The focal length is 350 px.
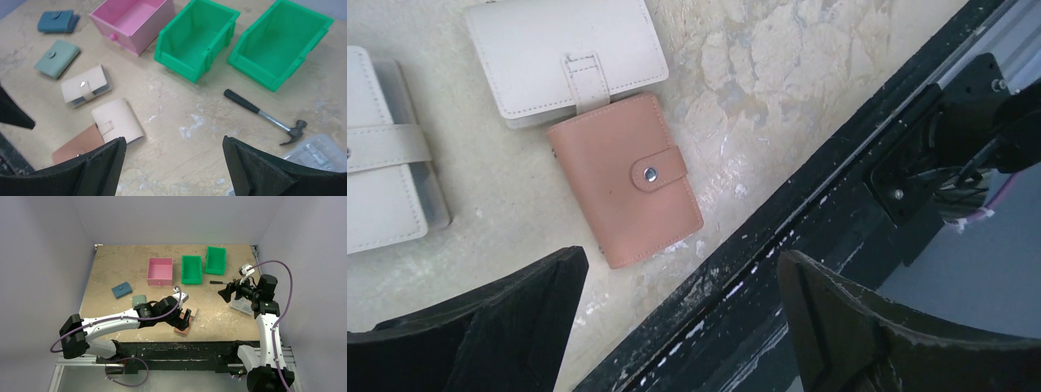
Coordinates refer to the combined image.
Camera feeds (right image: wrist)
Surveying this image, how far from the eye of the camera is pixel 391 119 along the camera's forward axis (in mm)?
189

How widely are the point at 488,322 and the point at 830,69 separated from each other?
0.318 meters

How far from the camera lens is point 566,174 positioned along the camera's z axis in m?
0.232

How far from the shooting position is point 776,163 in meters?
0.303

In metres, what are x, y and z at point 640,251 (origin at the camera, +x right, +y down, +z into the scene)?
(-0.040, 0.037, 0.244)

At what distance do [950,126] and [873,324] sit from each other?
332mm

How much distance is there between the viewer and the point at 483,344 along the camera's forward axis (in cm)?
7.8

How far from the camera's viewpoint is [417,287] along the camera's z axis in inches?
8.78

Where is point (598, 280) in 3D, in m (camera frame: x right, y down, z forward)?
(-0.074, 0.062, 0.262)

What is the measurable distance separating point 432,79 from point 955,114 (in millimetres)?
416

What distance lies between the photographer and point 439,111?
0.218 metres

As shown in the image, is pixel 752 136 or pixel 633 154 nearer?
pixel 633 154

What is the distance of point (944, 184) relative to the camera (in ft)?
1.166

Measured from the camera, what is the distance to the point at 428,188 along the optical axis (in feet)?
0.706

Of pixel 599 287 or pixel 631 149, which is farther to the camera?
pixel 599 287

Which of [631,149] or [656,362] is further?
[656,362]

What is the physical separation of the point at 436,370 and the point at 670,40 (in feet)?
0.816
